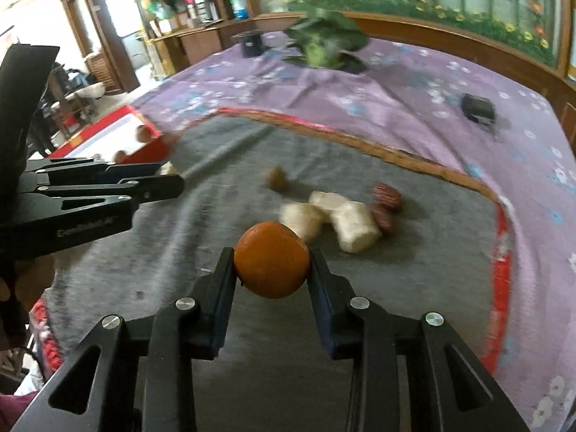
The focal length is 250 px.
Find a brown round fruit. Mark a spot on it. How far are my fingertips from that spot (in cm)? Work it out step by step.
Where the fingertips would meet: pixel (269, 261), depth ≈ 12.9 cm
Brown round fruit: pixel (272, 259), depth ≈ 10.0 cm
Forward = object depth − fingertip depth = 10.0 − 12.9 = -2.9 cm
Right of the fingertips ≈ 0.1 cm
Down from the fingertips ≈ -0.9 cm
Straight-line distance = √(forward² + right² + down²) = √((-2.9)² + 0.1² + (-0.9)²) = 3.0 cm
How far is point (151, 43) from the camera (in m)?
1.782
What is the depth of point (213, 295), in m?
0.083
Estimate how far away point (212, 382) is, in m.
0.126
